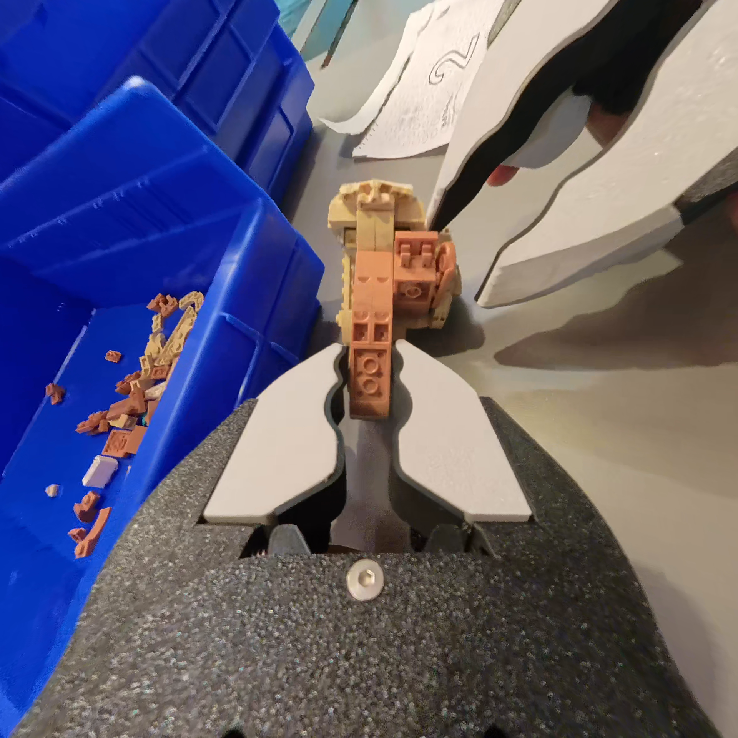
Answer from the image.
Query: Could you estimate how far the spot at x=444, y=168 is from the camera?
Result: 11.3 centimeters.
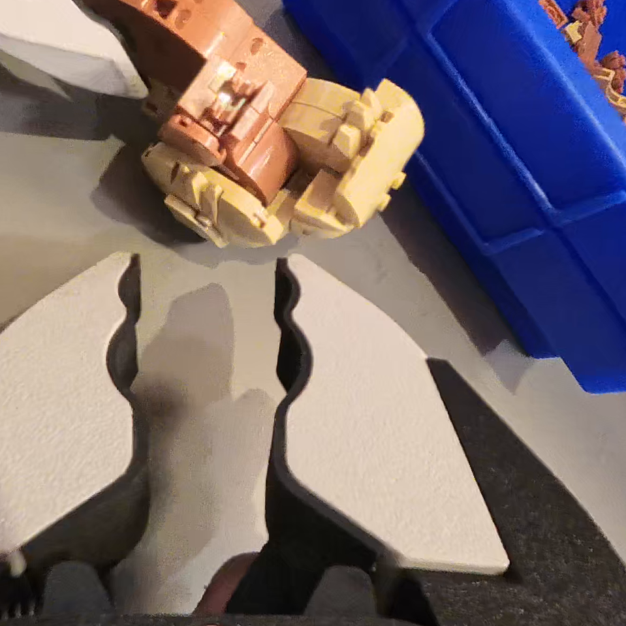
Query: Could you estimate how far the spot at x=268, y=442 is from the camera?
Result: 16.7 centimeters.
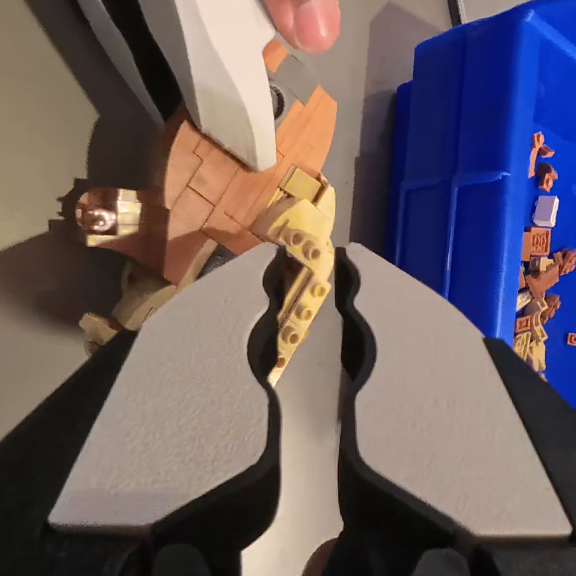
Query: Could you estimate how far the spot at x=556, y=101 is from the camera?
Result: 25.8 centimeters.
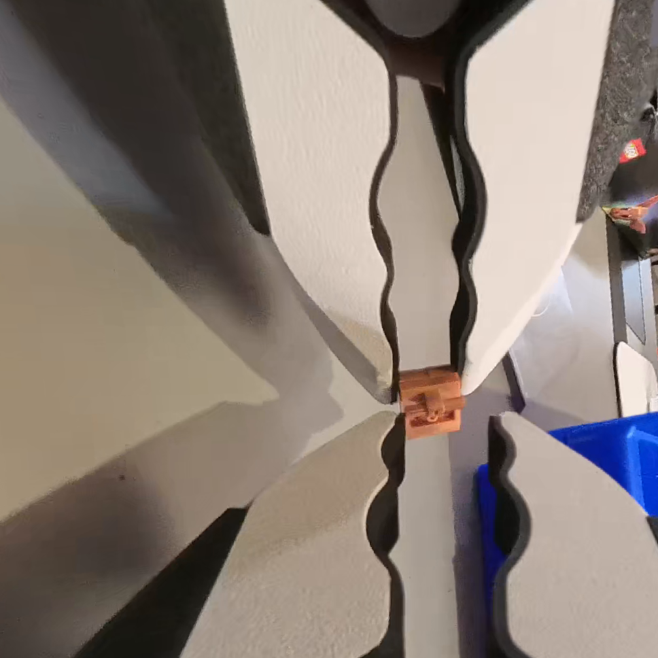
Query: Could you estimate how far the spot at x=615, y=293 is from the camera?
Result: 50.0 centimeters.
